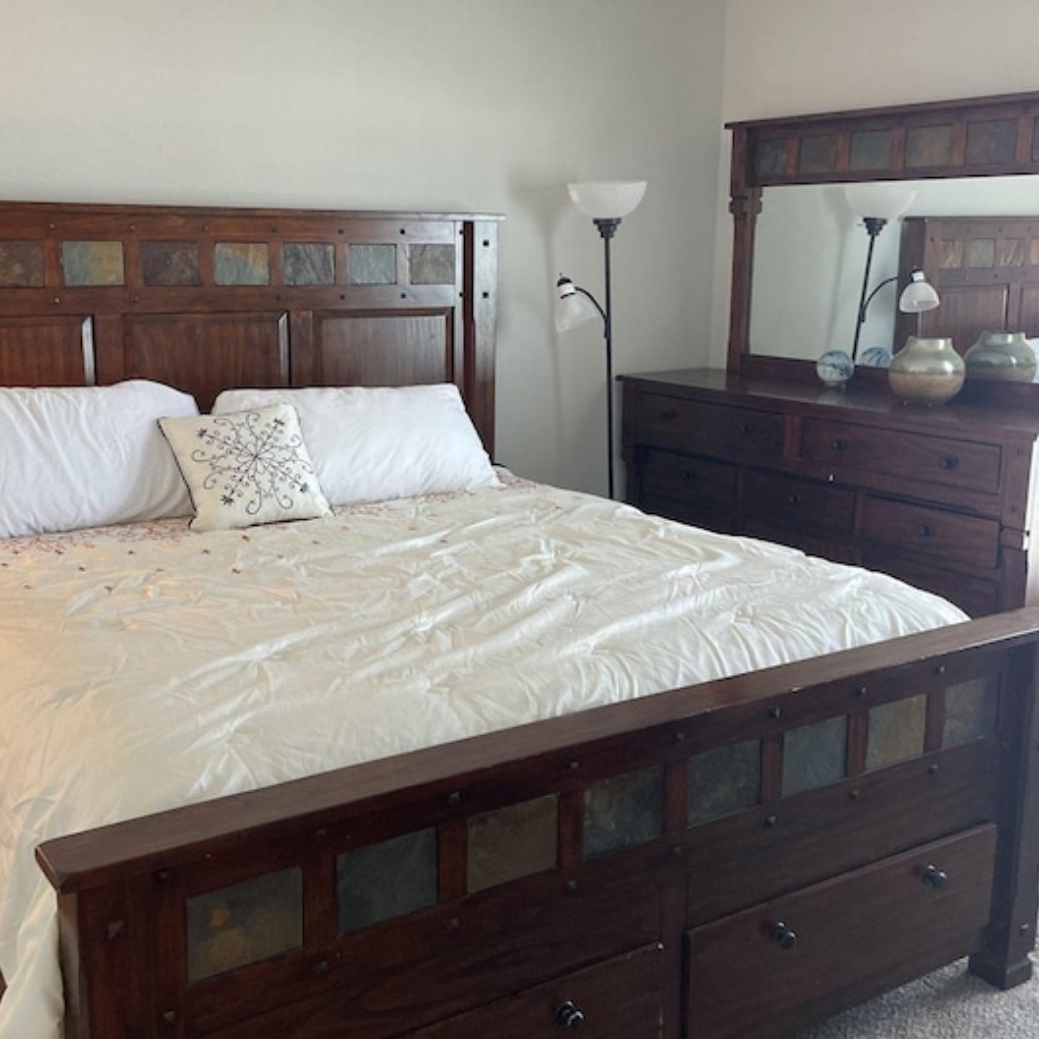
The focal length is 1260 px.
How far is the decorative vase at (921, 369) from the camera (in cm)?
382.4
